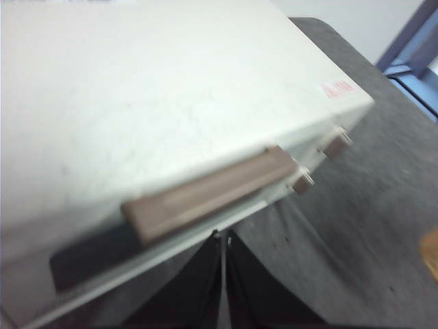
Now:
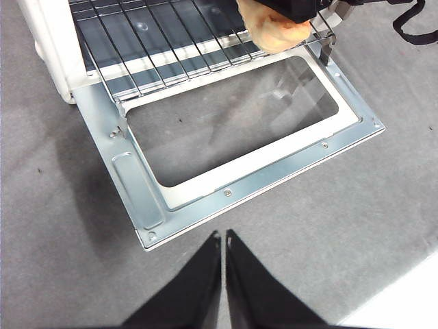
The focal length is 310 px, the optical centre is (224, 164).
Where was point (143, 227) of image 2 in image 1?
out of view
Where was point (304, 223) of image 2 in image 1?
out of view
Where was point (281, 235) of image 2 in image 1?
out of view
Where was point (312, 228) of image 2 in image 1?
out of view
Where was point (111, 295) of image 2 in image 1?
out of view
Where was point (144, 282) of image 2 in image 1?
out of view
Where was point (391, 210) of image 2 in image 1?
out of view
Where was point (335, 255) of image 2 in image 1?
out of view
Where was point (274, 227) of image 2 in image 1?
out of view
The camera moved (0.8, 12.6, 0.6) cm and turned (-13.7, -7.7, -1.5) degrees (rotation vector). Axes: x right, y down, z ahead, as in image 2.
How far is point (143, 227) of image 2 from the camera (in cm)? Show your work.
Match in image 1: out of view, so can't triangulate
Estimated depth ≈ 25.0 cm
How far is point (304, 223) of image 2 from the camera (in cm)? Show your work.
Match in image 1: out of view, so can't triangulate
Estimated depth ≈ 33.3 cm
